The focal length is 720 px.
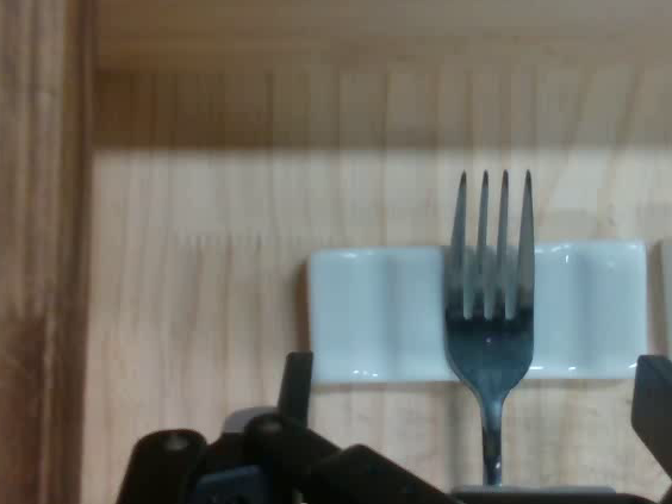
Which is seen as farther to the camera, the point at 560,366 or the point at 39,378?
the point at 560,366

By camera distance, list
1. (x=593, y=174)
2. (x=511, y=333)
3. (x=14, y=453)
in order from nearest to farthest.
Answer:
(x=14, y=453), (x=511, y=333), (x=593, y=174)

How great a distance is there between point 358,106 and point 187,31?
6.3 cm

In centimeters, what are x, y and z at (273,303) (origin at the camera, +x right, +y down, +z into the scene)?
(-2.2, 1.8, 25.0)

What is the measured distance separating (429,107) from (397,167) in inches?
0.95

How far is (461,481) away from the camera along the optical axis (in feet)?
0.79

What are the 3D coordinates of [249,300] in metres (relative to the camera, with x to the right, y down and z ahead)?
(-0.030, 0.017, 0.251)

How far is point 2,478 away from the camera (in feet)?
0.47

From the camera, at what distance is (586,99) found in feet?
0.82

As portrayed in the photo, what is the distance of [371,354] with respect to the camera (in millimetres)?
230

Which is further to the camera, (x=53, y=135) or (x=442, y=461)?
(x=442, y=461)

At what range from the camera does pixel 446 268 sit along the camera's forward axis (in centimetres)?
22.7

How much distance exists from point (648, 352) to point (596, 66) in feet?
0.33

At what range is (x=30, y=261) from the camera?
14.5 cm

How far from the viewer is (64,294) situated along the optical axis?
149mm

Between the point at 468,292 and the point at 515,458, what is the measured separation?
59 millimetres

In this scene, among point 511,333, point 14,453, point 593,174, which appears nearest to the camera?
point 14,453

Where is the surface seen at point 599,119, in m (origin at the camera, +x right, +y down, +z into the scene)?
(0.091, -0.046, 0.248)

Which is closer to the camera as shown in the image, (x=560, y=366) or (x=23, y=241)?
(x=23, y=241)

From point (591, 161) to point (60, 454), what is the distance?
0.618 feet

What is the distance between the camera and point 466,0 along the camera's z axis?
20.6 cm

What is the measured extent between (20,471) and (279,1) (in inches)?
5.47

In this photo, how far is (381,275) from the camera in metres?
0.23
